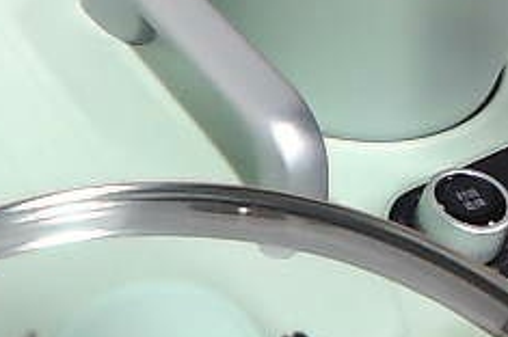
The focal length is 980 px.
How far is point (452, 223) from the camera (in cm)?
35.2
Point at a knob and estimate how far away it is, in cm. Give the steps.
Pixel: (461, 208)
Edges: (425, 190), (506, 230)
Size in pixels = sqrt((506 - 425)^2 + (230 - 190)^2) = 90 px
Real size ≈ 3.1 cm
Depth = focal length * real size / size in pixels = 980 * 3.1 / 90 = 33.8 cm
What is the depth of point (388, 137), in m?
0.410
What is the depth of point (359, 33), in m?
0.371
